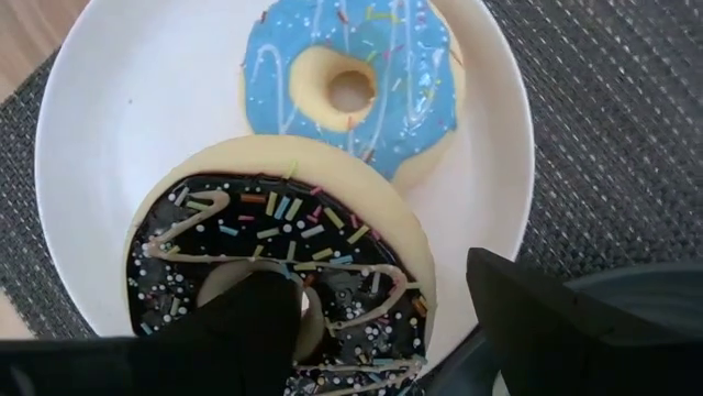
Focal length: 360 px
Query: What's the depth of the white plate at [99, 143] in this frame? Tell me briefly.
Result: About 6.1 inches from the camera.
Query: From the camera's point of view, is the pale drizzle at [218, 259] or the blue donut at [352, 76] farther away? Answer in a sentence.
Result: The blue donut is deeper.
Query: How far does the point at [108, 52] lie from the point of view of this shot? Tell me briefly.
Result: Maybe 5.9 inches.
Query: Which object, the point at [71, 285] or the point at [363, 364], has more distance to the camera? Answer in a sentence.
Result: The point at [71, 285] is further away.
